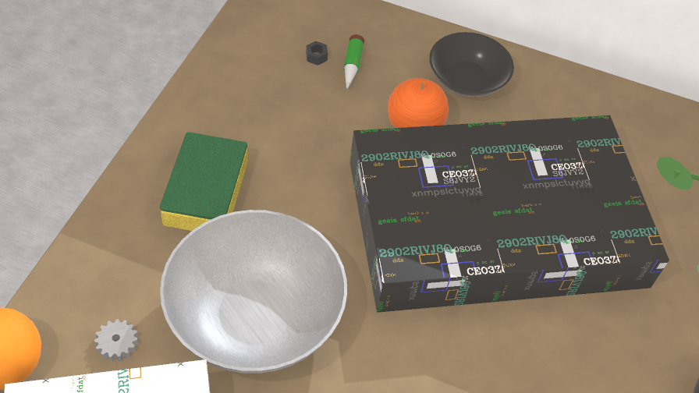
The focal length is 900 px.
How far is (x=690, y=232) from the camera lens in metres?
1.02

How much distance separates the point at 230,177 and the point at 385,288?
21.4 centimetres

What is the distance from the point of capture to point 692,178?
2.105 ft

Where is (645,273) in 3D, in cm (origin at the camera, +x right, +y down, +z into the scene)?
(30.7, 8.0, 93.8)

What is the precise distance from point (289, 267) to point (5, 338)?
28.1 cm

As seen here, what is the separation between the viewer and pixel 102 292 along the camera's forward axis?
3.002 feet

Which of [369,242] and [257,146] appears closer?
[369,242]

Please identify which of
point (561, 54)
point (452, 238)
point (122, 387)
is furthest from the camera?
point (561, 54)

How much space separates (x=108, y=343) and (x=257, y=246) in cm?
17.6

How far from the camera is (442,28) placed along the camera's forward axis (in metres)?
1.18

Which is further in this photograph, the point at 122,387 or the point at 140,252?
the point at 140,252

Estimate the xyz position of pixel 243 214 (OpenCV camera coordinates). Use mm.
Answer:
(-107, 18, 919)

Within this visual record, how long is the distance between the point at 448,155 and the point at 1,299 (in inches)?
51.13

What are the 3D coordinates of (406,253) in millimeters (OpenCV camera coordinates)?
(57, 57, 902)

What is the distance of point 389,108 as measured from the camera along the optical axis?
104.1cm

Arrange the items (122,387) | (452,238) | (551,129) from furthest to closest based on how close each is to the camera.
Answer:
(551,129) → (452,238) → (122,387)

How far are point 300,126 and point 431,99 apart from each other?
158 millimetres

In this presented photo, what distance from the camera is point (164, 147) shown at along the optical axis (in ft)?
3.38

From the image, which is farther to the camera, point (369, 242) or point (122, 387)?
point (369, 242)

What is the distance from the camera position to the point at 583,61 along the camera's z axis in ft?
3.92

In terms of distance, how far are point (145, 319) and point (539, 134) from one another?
0.47 metres

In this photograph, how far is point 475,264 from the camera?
0.90m

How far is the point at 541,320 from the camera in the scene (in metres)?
0.94
